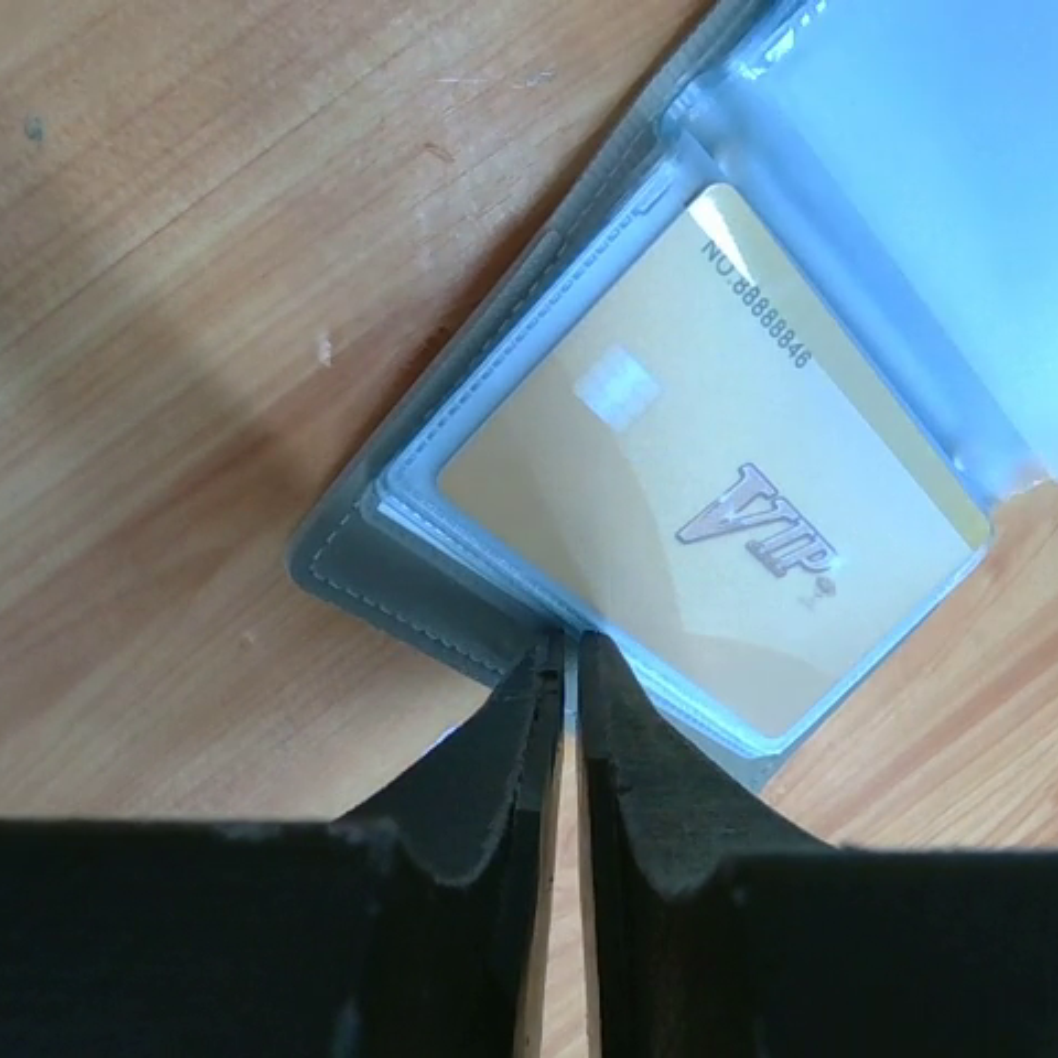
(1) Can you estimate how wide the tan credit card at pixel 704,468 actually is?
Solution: I'd put it at 5.3 centimeters.
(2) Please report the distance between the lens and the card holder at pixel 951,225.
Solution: Depth: 13.6 centimeters.
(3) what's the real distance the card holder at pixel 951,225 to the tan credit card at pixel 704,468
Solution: Close to 5.0 centimeters.
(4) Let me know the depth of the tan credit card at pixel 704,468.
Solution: 13.7 centimeters from the camera.
